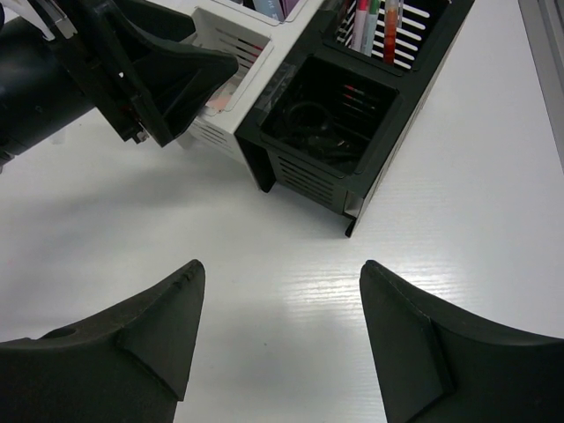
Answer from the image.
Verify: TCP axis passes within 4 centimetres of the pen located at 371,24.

no

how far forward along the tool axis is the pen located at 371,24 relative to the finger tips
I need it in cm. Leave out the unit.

23.7

